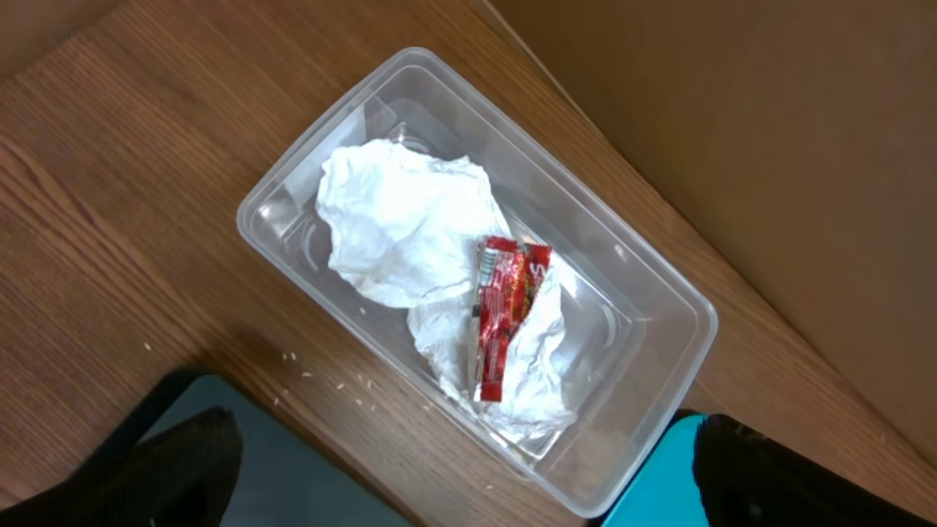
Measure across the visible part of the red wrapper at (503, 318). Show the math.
True size ≈ 13.2 cm
Endpoints: (487, 400), (518, 243)
Size in pixels = √((518 − 487)² + (400 − 243)²) = 160 px
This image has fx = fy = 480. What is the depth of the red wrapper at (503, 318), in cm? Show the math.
Depth = focal length × true size / size in pixels = 480 × 13.2 / 160 = 39.6 cm
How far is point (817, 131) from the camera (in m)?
0.341
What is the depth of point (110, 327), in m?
0.362
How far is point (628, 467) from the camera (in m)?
0.326
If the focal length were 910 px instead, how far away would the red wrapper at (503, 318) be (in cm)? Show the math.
Depth = focal length × true size / size in pixels = 910 × 13.2 / 160 = 75.1 cm
